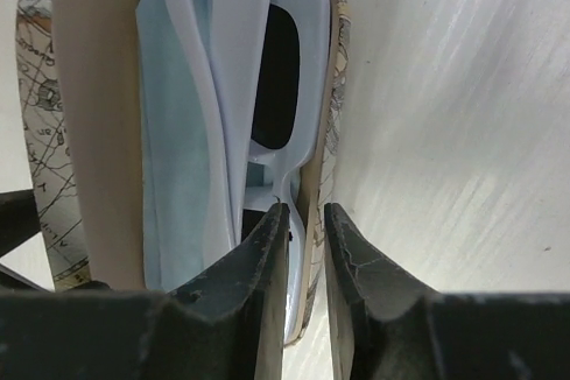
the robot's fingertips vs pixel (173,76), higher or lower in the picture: lower
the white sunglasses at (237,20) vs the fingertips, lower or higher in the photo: higher
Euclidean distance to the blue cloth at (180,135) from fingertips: 4.7 centimeters
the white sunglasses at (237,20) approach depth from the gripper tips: 2.8 centimeters
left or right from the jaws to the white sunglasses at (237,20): left
